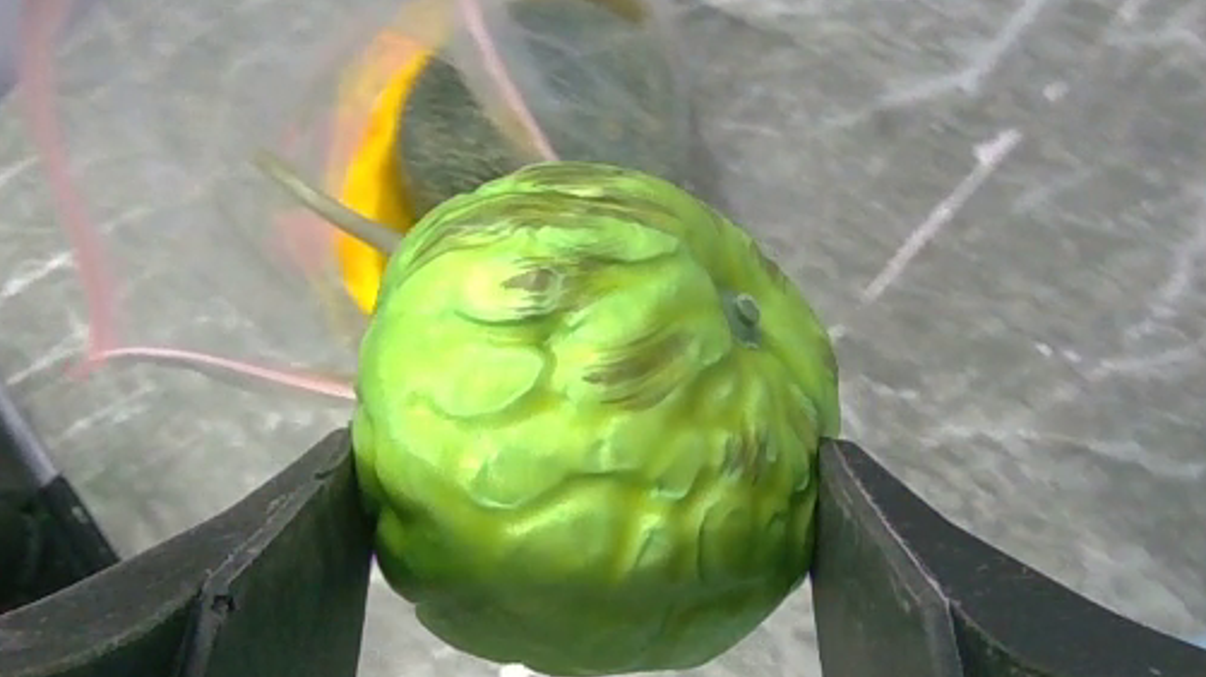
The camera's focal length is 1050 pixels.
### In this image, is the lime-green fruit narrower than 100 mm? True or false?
true

